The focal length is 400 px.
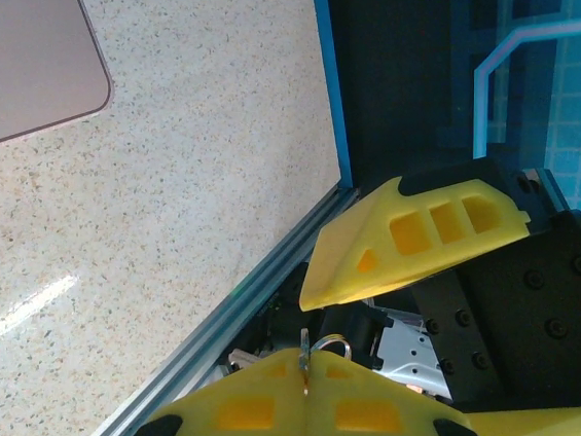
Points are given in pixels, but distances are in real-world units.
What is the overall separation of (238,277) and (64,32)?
31.1cm

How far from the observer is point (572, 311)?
117 mm

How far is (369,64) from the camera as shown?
0.61 metres

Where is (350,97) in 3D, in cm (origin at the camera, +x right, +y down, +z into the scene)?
(9.8, -19.8, 65.6)

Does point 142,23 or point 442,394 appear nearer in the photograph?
point 142,23

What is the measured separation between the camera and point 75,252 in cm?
29.6

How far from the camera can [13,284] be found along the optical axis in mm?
263

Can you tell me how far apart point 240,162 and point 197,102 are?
85 mm

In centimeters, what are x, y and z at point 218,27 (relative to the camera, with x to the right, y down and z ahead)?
(-7.1, -18.9, 40.0)

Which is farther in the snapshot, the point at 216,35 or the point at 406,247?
the point at 216,35

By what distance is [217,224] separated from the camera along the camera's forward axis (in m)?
0.42

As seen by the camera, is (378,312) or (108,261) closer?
(108,261)

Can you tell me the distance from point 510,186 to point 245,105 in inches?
14.44

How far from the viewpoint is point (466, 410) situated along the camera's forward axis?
0.13 m

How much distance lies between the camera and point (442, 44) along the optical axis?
551mm

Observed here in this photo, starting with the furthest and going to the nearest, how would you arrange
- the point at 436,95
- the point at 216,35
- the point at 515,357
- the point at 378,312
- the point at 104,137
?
1. the point at 436,95
2. the point at 378,312
3. the point at 216,35
4. the point at 104,137
5. the point at 515,357

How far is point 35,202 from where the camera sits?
27.0 centimetres

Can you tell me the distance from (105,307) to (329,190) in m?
0.40

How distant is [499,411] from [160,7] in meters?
0.37

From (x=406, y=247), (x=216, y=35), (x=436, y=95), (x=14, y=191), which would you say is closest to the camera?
(x=406, y=247)

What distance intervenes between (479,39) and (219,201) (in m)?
0.41

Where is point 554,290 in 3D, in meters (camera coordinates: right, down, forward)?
(0.082, 0.022, 0.120)

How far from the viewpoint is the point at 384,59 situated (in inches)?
23.61
